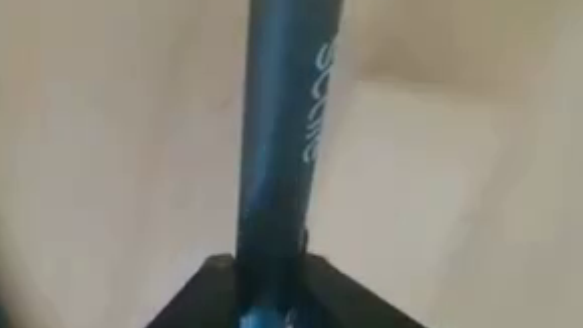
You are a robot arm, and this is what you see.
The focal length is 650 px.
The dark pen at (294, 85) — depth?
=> 7.4 centimetres
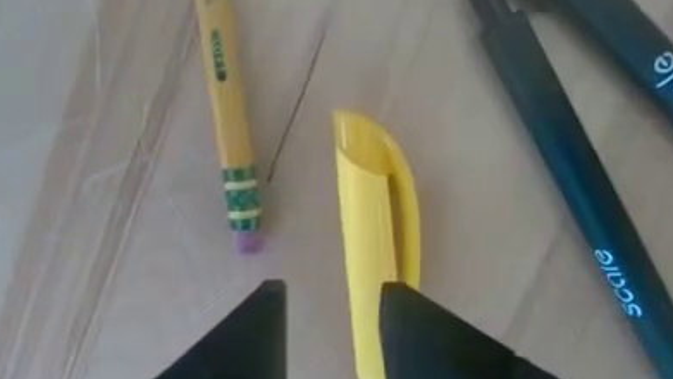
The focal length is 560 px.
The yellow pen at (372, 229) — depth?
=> 11.5 centimetres
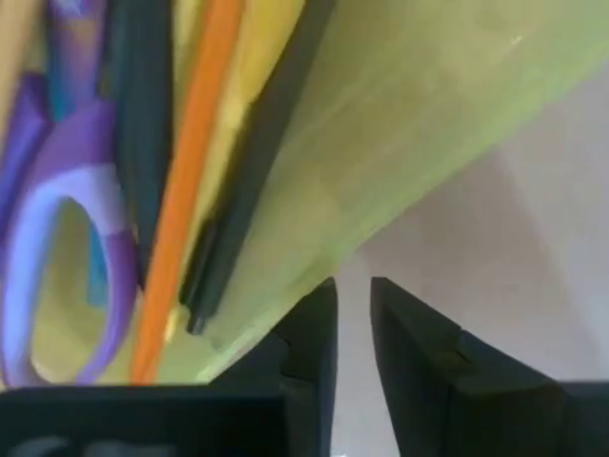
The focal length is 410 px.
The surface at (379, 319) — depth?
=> 9.4 centimetres
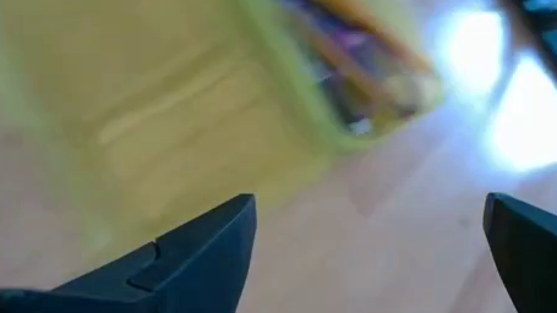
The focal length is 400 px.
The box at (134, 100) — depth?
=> 23.6 centimetres
